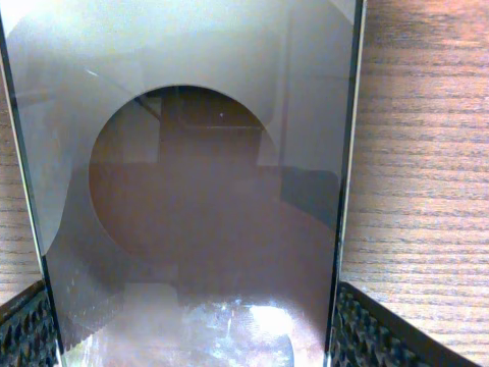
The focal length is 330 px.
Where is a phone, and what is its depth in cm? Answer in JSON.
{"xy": [181, 98], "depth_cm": 7.4}
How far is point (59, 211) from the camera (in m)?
0.082
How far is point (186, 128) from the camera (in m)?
0.077
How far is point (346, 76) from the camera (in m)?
0.072
